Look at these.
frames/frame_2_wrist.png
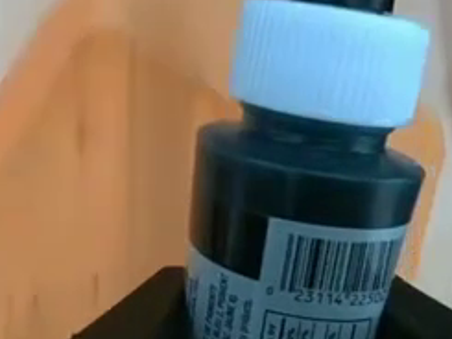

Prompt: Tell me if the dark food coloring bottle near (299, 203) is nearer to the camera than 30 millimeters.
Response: no

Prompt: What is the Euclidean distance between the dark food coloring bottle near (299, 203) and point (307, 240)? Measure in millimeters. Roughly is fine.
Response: 5 millimeters

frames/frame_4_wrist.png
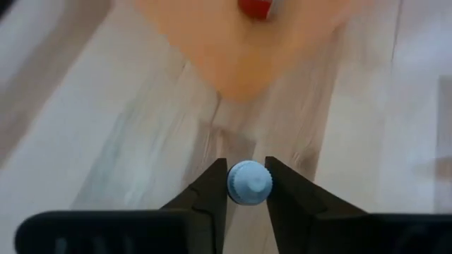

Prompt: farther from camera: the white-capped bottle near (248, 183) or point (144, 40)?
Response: point (144, 40)

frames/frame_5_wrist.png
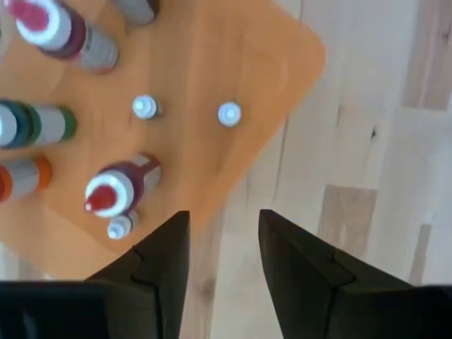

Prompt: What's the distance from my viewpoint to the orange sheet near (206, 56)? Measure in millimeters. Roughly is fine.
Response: 268 millimeters

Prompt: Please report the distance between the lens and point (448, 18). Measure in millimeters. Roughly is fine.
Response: 267 millimeters

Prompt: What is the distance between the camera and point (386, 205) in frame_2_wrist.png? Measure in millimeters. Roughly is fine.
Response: 81 millimeters

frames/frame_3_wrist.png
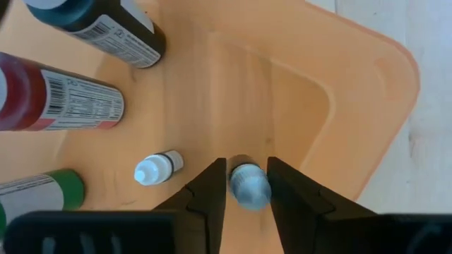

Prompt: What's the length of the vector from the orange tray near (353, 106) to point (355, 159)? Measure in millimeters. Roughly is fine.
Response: 36 millimeters

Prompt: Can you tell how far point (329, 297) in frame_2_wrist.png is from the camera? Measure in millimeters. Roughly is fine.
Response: 81 millimeters

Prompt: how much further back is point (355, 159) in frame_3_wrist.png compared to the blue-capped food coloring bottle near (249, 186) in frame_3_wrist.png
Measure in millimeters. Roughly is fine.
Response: 60 millimeters

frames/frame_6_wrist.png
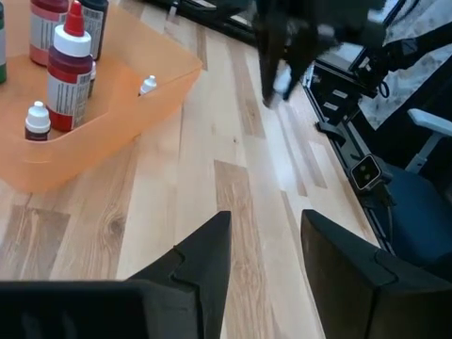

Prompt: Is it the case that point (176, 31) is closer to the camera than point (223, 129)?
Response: no

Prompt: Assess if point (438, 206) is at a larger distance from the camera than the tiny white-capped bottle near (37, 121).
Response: yes

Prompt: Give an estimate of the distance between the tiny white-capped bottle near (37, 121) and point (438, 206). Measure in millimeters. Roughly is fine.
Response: 1468 millimeters

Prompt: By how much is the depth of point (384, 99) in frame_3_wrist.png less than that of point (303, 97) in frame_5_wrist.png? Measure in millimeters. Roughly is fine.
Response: 124 millimeters

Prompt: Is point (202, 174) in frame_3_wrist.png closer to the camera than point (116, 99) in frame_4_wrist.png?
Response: yes

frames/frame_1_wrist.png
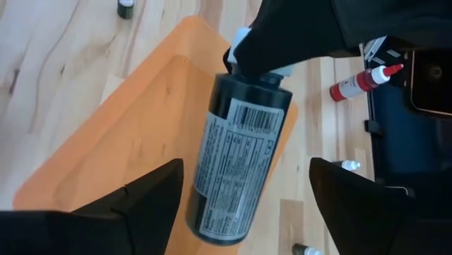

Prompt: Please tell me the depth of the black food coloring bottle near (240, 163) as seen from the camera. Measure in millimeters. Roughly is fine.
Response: 96 millimeters

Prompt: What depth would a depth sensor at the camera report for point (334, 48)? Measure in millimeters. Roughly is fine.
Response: 78 millimeters

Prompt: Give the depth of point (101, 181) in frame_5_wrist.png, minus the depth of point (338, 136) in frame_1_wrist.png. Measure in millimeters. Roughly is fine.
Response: -255 millimeters

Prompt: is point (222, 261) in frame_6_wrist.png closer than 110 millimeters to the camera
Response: yes

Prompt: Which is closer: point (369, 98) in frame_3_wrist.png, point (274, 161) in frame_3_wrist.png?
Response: point (274, 161) in frame_3_wrist.png

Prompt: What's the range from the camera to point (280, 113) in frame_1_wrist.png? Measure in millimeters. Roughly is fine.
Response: 92 millimeters

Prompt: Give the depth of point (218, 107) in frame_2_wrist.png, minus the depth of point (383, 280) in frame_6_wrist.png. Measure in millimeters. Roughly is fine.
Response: 269 millimeters

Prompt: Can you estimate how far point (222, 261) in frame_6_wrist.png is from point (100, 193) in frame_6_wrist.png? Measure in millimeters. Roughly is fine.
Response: 229 millimeters

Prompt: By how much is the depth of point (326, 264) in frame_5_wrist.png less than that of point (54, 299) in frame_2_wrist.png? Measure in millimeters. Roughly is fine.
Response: 194 millimeters

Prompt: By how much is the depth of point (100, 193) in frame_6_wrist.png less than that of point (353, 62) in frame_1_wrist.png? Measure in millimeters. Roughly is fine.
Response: 238 millimeters

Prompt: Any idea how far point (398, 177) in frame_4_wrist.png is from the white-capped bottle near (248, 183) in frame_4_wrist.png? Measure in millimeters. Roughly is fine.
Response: 138 millimeters

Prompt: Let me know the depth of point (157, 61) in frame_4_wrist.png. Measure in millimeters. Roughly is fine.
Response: 161 millimeters

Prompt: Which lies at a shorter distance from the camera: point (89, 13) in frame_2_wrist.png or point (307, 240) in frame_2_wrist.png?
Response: point (307, 240) in frame_2_wrist.png

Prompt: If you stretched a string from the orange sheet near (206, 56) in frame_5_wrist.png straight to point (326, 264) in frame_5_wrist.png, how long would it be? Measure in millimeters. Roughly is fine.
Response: 236 millimeters

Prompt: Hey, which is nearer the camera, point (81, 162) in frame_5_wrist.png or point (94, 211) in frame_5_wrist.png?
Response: point (94, 211) in frame_5_wrist.png

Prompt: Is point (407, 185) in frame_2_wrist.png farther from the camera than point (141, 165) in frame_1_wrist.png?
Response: no

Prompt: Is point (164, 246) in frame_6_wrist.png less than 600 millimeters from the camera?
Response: yes

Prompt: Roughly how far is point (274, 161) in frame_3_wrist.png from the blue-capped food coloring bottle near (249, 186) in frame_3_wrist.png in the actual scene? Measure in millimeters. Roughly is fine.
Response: 17 millimeters

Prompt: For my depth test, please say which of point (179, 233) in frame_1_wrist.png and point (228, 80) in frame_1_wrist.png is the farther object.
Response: point (179, 233) in frame_1_wrist.png

